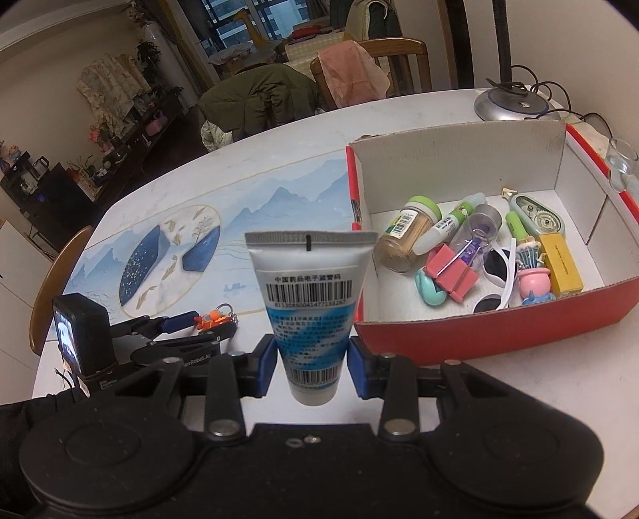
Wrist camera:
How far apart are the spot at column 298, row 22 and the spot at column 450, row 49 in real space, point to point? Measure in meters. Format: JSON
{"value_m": 3.23}
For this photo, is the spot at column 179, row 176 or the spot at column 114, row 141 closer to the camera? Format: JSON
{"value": "spot at column 179, row 176"}
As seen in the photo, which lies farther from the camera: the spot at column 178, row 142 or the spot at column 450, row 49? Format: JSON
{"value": "spot at column 178, row 142"}
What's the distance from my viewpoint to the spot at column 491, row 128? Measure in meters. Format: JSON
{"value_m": 0.26}
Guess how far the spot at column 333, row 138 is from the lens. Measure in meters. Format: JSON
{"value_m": 0.53}
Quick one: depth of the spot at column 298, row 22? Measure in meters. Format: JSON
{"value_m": 3.42}
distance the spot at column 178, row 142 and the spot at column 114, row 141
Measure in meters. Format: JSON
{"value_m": 0.85}
